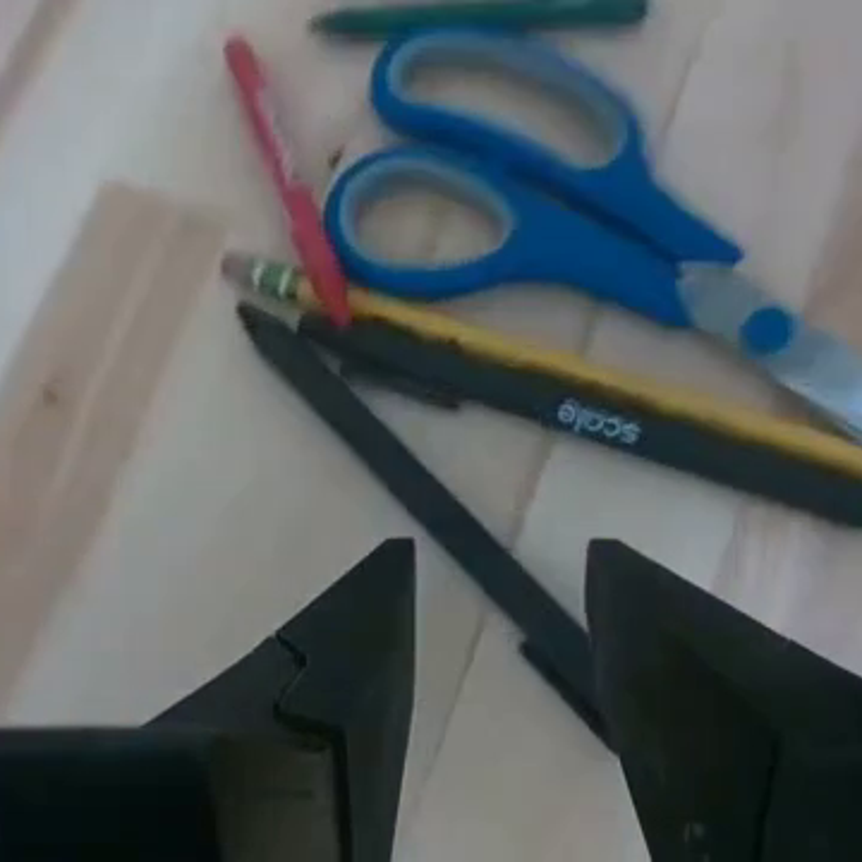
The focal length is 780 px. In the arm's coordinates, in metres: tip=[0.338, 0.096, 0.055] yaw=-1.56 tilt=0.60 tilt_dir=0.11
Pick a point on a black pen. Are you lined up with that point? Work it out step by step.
Black pen: at (391, 357)
Going straight down, the gripper lands at: (495, 590)
Error right in the picture ≈ -0.023 m
Error up in the picture ≈ 0.053 m
Picture right, in the arm's axes = (cos(yaw), sin(yaw)) = (cos(-1.56), sin(-1.56)) = (0.011, -1.000)
Picture up, in the arm's axes = (-sin(yaw), cos(yaw)) = (1.000, 0.011)
Move = error right * picture right + error up * picture up = -0.023 * (0.011, -1.000) + 0.053 * (1.000, 0.011) = (0.053, 0.024) m
Goal = tip + move = (0.338, 0.096) + (0.053, 0.024) = (0.391, 0.120) m
Distance to move = sqrt(0.053^2 + 0.024^2) = 0.058 m
Lined up (within 0.02 m)? 0.058 >= 0.02, so no
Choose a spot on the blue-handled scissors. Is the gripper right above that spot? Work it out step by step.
Blue-handled scissors: at (604, 238)
Going straight down, the gripper lands at: (495, 590)
Error right in the picture ≈ 0.027 m
Error up in the picture ≈ 0.081 m
Picture right, in the arm's axes = (cos(yaw), sin(yaw)) = (cos(-1.56), sin(-1.56)) = (0.011, -1.000)
Picture up, in the arm's axes = (-sin(yaw), cos(yaw)) = (1.000, 0.011)
Move = error right * picture right + error up * picture up = 0.027 * (0.011, -1.000) + 0.081 * (1.000, 0.011) = (0.081, -0.026) m
Goal = tip + move = (0.338, 0.096) + (0.081, -0.026) = (0.419, 0.070) m
Distance to move = sqrt(0.081^2 + (-0.026)^2) = 0.085 m
Lined up (within 0.02 m)? 0.085 >= 0.02, so no
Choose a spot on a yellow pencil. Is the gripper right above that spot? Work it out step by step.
Yellow pencil: at (269, 276)
Going straight down, the gripper lands at: (495, 590)
Error right in the picture ≈ -0.054 m
Error up in the picture ≈ 0.076 m
Picture right, in the arm's axes = (cos(yaw), sin(yaw)) = (cos(-1.56), sin(-1.56)) = (0.011, -1.000)
Picture up, in the arm's axes = (-sin(yaw), cos(yaw)) = (1.000, 0.011)
Move = error right * picture right + error up * picture up = -0.054 * (0.011, -1.000) + 0.076 * (1.000, 0.011) = (0.075, 0.055) m
Goal = tip + move = (0.338, 0.096) + (0.075, 0.055) = (0.413, 0.151) m
Distance to move = sqrt(0.075^2 + 0.055^2) = 0.093 m
Lined up (within 0.02 m)? 0.093 >= 0.02, so no
